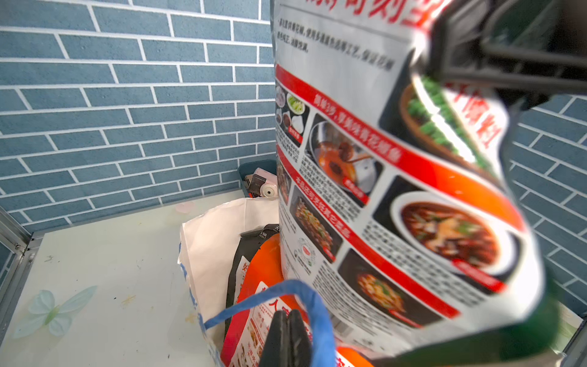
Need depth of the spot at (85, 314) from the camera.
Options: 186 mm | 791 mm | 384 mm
384 mm
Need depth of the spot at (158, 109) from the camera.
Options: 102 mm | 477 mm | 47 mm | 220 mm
477 mm
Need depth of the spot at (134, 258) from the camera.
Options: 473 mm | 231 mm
473 mm
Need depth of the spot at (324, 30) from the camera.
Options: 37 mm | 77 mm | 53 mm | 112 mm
77 mm
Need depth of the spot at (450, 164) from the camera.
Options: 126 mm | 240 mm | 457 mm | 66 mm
66 mm
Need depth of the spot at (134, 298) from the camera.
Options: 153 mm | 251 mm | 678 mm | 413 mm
413 mm
